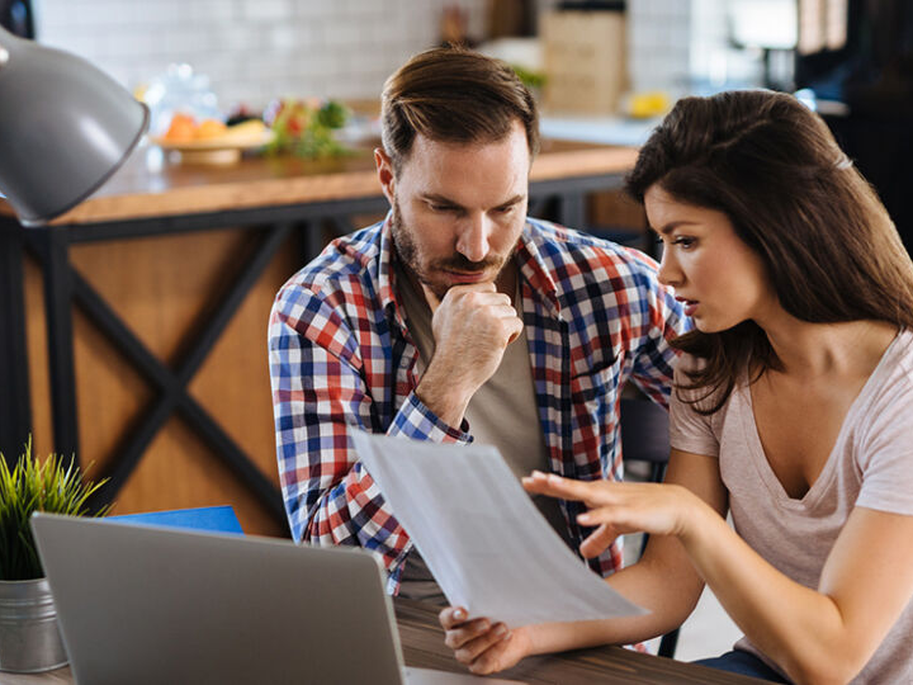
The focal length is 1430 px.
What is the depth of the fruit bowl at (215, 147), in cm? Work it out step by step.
Edges: (163, 151), (270, 136)
Real size ≈ 28.7 cm
Apparent size = √((270 − 163)² + (151 − 136)²) = 108 px
Depth = focal length × real size ÷ apparent size = 1430 × 28.7 ÷ 108 = 380.0 cm
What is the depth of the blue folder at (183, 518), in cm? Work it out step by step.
Edges: (106, 517), (243, 530)
Real size ≈ 14.1 cm
Apparent size = √((243 − 106)² + (530 − 517)²) = 138 px
Depth = focal length × real size ÷ apparent size = 1430 × 14.1 ÷ 138 = 146.1 cm
